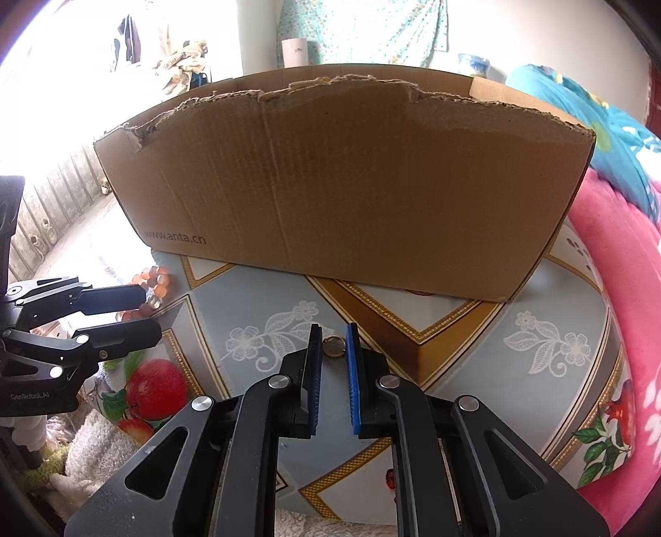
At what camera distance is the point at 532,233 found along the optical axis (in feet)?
0.34

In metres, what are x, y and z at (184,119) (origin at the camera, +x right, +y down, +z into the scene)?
(-0.076, -0.075, 0.092)

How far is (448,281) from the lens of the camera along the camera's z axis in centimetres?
14.9

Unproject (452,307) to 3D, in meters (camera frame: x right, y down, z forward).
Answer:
(0.078, 0.025, 0.161)

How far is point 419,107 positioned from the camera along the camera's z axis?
75 millimetres

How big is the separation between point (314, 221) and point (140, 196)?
5.65 inches

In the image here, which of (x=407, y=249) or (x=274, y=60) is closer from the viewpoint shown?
(x=407, y=249)

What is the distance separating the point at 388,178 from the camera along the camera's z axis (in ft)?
0.34

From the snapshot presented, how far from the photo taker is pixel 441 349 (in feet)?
0.46

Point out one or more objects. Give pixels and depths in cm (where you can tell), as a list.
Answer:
- cardboard box (351,186): 11.1 cm
- pink quilt (620,289)
- bracelet (155,285)
- small gold ring (334,345)
- patterned table (455,339): 14.5 cm
- fluffy white towel (95,446)

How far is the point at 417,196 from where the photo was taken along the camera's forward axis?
0.351 ft

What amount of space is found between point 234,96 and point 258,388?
0.368 ft

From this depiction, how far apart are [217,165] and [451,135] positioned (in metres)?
0.11

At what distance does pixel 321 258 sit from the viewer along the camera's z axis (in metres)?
0.16

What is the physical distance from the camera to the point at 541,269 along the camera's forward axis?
0.17m

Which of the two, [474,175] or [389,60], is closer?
[474,175]

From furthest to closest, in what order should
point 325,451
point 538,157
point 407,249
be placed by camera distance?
point 407,249 → point 325,451 → point 538,157

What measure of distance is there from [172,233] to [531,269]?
26.1 cm
